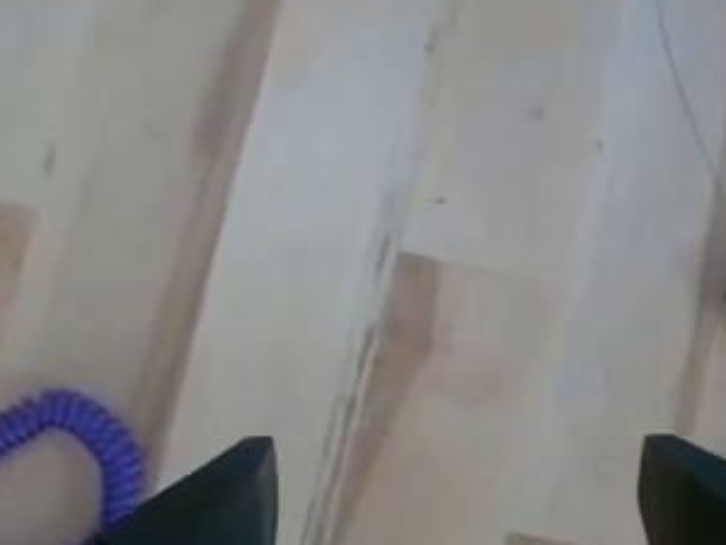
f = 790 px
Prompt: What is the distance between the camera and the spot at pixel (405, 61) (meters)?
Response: 0.209 m

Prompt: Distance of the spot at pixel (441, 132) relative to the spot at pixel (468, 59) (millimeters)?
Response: 21 mm

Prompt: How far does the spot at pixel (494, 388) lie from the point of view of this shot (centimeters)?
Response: 19.9 cm

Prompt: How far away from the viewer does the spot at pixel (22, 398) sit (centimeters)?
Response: 18.6 cm

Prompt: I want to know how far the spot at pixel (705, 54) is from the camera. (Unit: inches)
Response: 8.5 in

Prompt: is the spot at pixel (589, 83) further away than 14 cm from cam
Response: Yes

